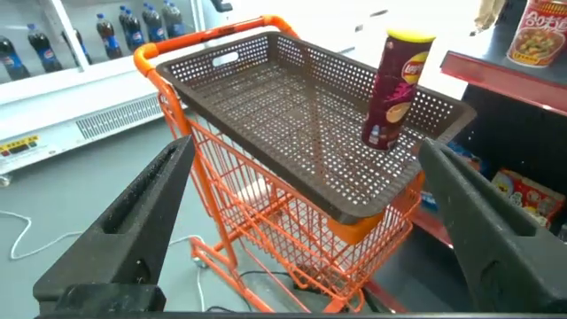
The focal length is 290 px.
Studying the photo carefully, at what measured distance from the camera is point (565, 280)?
0.065m

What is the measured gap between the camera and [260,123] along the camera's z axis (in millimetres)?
599

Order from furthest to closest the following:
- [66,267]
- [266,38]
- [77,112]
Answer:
[77,112] → [266,38] → [66,267]

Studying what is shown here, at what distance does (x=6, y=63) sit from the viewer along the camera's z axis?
1.322 m

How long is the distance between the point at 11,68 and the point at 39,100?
17.1 cm

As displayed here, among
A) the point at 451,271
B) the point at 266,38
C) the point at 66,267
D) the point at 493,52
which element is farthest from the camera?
the point at 451,271

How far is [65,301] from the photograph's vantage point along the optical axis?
6.0 cm

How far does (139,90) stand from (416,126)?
1626 mm

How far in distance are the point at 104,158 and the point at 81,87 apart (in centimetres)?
39.7

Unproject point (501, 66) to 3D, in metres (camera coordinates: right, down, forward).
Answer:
(0.398, -0.173, 0.520)

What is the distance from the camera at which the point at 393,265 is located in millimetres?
1059

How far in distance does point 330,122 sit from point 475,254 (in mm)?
528

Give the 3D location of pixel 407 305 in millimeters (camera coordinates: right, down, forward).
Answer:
(418, 483, 962)

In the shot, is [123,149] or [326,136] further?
[123,149]

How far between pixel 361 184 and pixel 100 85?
5.285ft

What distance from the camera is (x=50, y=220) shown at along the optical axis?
134.3cm

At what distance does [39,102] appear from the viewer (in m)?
1.392

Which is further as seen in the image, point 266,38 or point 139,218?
point 266,38

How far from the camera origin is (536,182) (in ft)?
2.449

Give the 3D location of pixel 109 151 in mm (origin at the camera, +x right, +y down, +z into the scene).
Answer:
(-1020, -63, 1672)

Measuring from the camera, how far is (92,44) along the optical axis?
153.5cm

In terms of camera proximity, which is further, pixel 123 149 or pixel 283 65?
pixel 123 149

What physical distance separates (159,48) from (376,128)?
506mm
